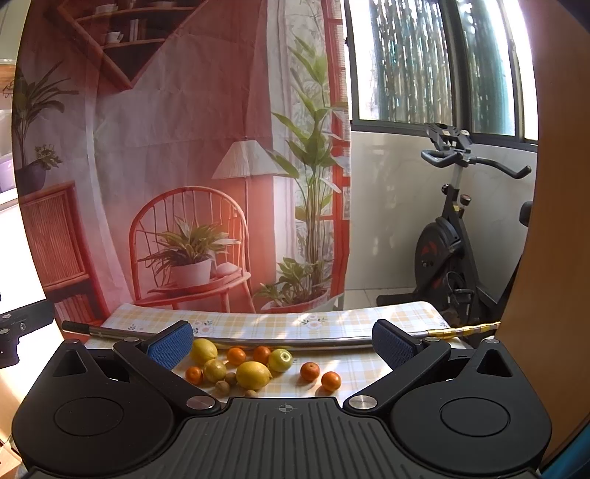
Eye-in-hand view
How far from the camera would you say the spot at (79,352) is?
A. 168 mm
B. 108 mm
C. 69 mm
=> C
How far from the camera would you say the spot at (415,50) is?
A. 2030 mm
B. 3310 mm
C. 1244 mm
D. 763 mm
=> C
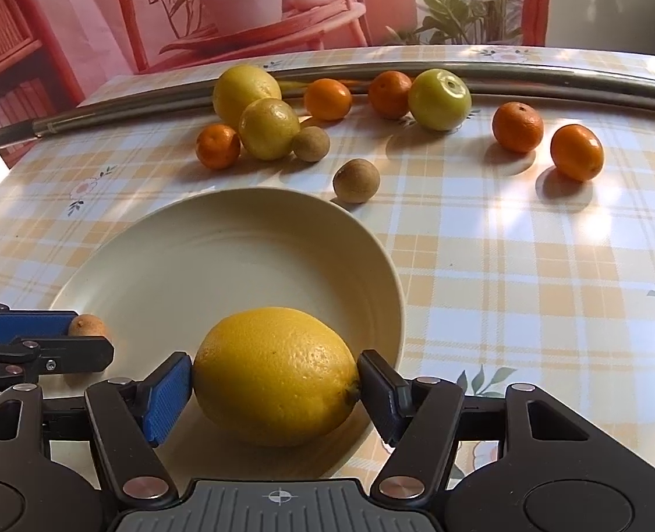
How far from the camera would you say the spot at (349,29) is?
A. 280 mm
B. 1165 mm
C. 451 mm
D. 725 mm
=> D
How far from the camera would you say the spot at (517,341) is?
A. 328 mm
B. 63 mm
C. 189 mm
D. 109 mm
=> C
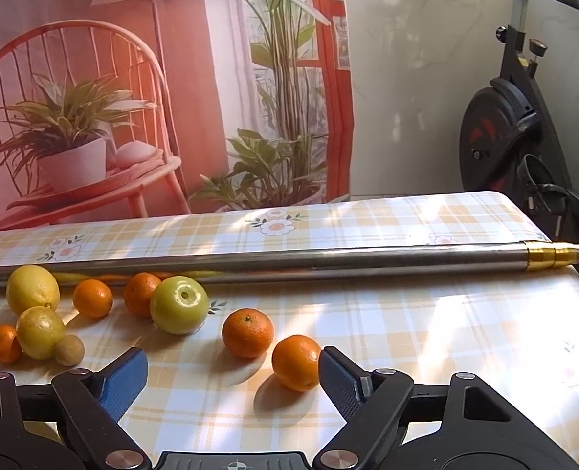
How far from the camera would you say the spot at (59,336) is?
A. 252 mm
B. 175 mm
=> A
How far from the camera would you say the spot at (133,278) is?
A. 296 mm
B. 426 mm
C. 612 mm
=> A
